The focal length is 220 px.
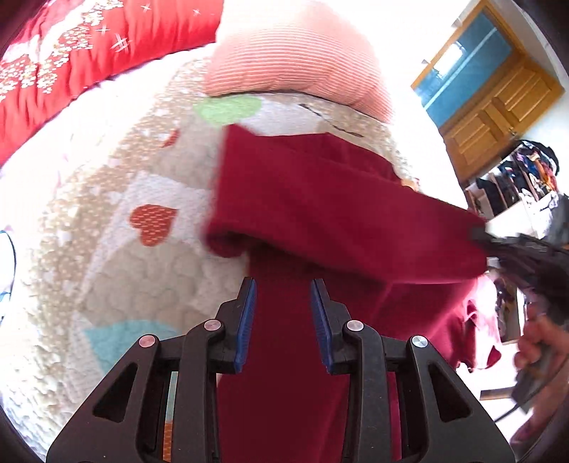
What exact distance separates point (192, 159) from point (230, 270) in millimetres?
126

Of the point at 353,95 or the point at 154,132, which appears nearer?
the point at 154,132

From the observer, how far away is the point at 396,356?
2.50 inches

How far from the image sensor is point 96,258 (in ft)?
0.46

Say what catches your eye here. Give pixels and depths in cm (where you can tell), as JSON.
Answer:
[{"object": "pink ribbed pillow", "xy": [295, 53], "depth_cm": 22.8}, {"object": "red quilt", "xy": [71, 53]}, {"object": "wooden door", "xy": [498, 118]}, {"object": "patterned quilted bedspread", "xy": [142, 221], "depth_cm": 16.8}, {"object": "dark red sweater", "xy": [320, 199]}]

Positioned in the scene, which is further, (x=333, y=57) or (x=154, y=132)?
(x=333, y=57)

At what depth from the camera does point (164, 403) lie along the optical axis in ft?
0.17

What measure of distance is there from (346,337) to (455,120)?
3.35 metres

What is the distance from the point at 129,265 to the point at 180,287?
5.0cm

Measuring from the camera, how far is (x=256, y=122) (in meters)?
0.26

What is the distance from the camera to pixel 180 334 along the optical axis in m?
0.14

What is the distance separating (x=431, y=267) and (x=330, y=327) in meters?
0.15

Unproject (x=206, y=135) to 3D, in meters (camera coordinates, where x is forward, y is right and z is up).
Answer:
(0.229, -0.088, 0.114)

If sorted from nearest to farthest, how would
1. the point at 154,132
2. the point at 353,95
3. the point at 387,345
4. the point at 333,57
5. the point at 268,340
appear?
the point at 387,345, the point at 268,340, the point at 154,132, the point at 333,57, the point at 353,95

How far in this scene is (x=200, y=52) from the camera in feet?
1.04

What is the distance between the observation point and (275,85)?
0.890 feet

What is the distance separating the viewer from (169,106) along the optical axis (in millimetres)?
229

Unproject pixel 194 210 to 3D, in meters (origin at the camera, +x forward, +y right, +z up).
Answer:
(0.190, -0.080, 0.021)
